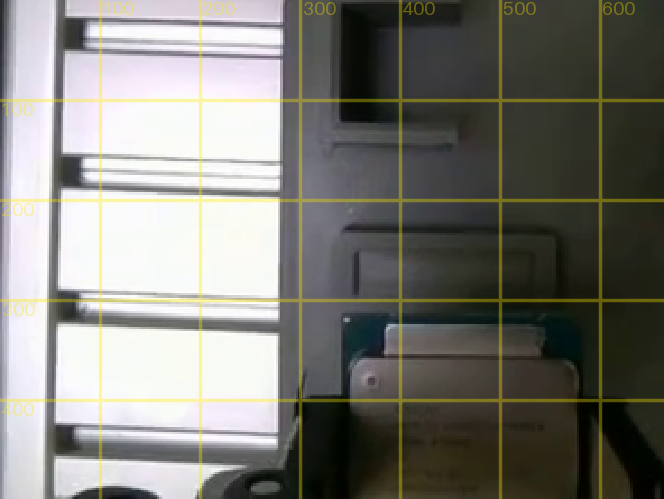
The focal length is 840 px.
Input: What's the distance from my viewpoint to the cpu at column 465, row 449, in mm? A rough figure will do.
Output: 156
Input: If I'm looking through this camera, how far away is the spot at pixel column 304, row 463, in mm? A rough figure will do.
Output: 134
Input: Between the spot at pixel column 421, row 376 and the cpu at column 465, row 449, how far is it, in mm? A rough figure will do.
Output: 15
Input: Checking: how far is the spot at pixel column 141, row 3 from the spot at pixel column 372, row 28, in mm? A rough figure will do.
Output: 68
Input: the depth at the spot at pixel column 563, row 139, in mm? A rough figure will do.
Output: 227
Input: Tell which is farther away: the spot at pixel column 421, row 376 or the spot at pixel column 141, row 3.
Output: spot at pixel column 141, row 3
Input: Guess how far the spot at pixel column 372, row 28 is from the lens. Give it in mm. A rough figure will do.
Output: 226
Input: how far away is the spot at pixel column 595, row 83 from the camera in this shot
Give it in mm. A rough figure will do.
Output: 224
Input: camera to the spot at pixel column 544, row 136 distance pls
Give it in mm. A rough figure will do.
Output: 227
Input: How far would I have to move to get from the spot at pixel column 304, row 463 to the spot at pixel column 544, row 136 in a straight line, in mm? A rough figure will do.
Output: 129
